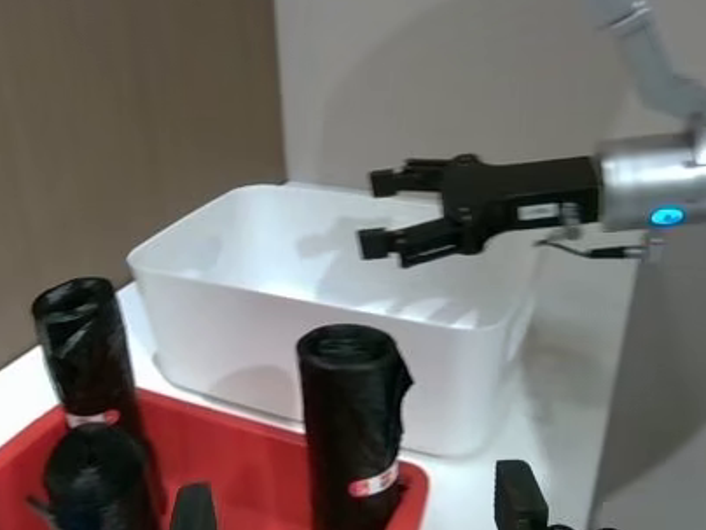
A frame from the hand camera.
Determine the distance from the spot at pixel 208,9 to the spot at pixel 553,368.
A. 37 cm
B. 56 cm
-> B
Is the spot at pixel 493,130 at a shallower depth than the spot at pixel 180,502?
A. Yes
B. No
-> B
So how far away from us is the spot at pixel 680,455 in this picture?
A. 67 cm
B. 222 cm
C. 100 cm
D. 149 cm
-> C
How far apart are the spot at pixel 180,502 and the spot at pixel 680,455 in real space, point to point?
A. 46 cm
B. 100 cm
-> B
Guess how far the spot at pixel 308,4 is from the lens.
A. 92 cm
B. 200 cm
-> A
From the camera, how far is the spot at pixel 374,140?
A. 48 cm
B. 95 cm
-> B
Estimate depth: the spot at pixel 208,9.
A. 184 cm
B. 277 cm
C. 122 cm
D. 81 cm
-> D
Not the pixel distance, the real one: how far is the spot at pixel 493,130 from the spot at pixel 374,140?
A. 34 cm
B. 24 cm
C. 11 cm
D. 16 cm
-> D
